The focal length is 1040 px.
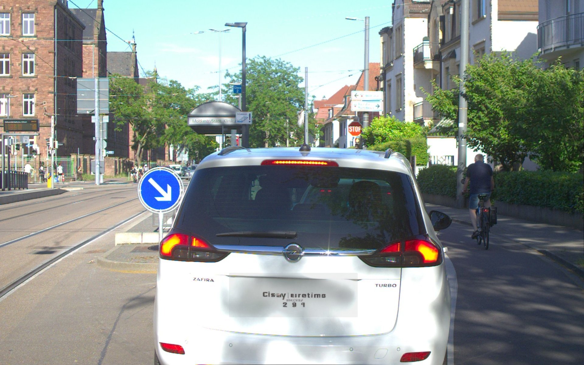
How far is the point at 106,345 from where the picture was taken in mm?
8733

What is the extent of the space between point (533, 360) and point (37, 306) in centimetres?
545

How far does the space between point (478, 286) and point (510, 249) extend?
5.99m

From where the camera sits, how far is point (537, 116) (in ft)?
98.6

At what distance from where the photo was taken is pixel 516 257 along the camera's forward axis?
18.0 meters

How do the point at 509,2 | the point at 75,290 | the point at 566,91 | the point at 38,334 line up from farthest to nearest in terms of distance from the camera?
1. the point at 509,2
2. the point at 566,91
3. the point at 75,290
4. the point at 38,334

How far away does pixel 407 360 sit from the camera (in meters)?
5.72

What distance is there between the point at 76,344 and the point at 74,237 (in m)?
12.9

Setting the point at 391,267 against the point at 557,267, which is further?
the point at 557,267

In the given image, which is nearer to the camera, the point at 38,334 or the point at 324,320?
the point at 324,320

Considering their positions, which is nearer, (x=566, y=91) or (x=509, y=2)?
(x=566, y=91)

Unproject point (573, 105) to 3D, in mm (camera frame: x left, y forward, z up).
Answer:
(-7749, 28482, 1992)

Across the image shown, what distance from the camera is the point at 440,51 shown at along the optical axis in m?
66.1

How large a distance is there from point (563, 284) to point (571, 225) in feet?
37.3

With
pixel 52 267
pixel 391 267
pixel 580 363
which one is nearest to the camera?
pixel 391 267

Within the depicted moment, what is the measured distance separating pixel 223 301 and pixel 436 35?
62.4 metres

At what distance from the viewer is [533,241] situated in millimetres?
21508

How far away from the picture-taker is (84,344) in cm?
885

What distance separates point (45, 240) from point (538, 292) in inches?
427

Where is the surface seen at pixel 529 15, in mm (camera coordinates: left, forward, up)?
(-11342, 49453, 7684)

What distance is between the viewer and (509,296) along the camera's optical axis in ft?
41.5

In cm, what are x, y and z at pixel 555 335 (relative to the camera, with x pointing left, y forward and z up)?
(-251, 987, -148)

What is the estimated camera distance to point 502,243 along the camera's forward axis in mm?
21051
